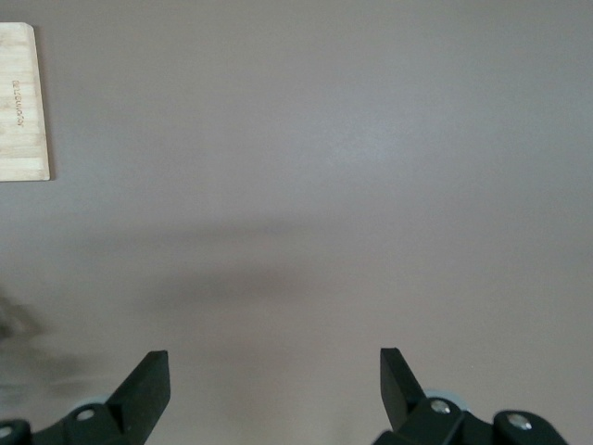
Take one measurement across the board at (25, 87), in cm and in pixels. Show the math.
Physical size ≈ 24.1 cm
Edge pixels: (25, 23), (25, 180)
Size in pixels = 180 - 23 = 157 px
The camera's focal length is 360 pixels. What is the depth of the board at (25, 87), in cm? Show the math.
Depth = focal length * physical size / size in pixels = 360 * 24.1 / 157 = 55.3 cm
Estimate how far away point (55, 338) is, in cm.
62.4
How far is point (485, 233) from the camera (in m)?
0.59
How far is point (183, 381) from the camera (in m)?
0.63
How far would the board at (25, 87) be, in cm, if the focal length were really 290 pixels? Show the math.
Depth = focal length * physical size / size in pixels = 290 * 24.1 / 157 = 44.5 cm
